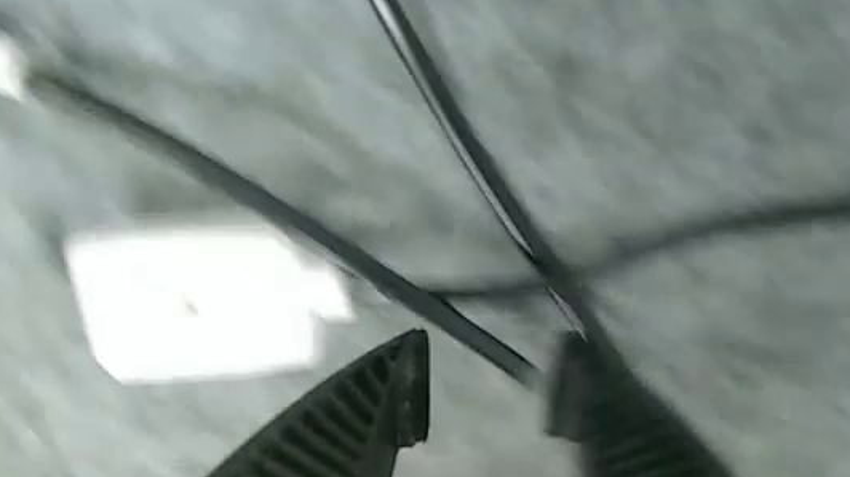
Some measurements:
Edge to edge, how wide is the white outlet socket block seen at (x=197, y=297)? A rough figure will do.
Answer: 0.04 m
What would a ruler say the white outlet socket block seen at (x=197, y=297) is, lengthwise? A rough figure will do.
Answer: 0.06 m
